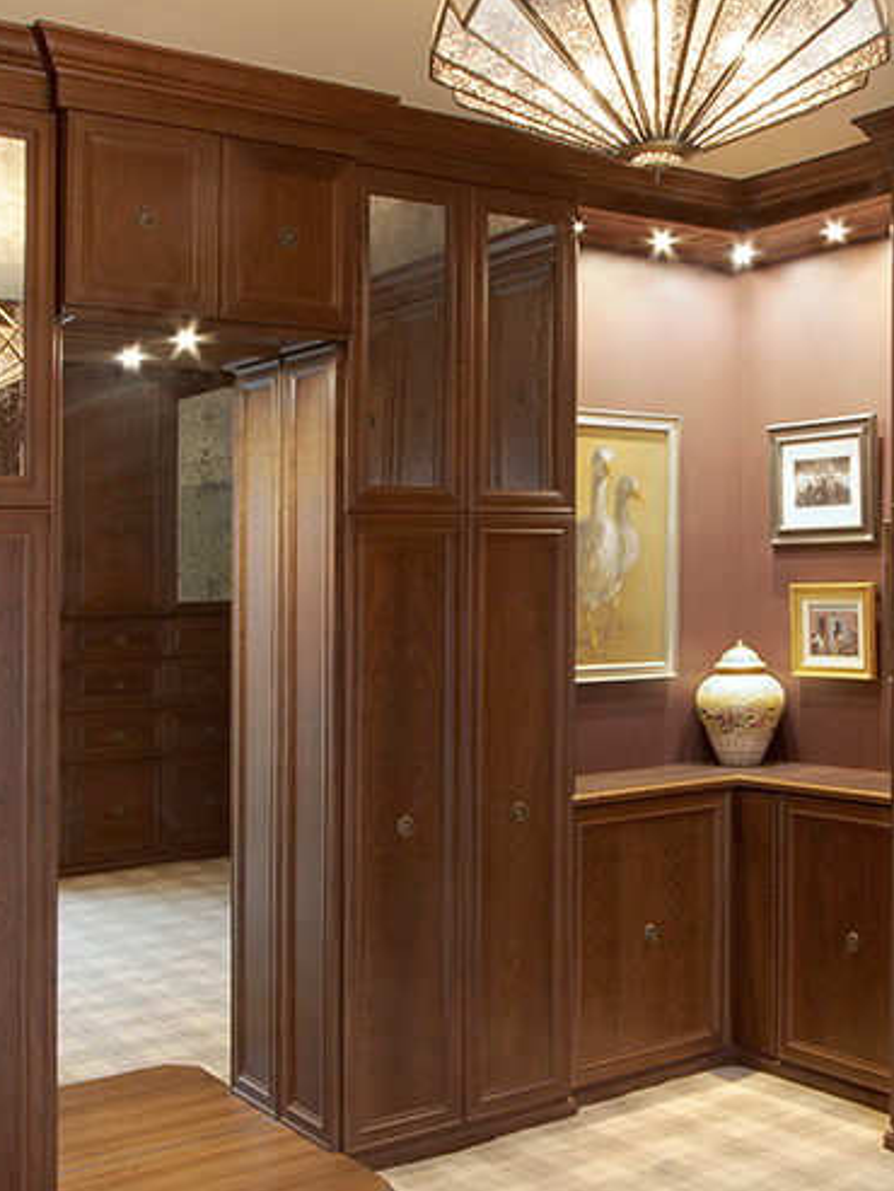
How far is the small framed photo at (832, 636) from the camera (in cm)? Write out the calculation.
Endpoints: (832, 582), (832, 678)
Physical size ≈ 30.9 cm
Size in pixels = 678 - 582 = 96 px
Focal length ≈ 1540 px
Distance = focal length × physical size / size in pixels = 1540 × 30.9 / 96 = 495.7 cm
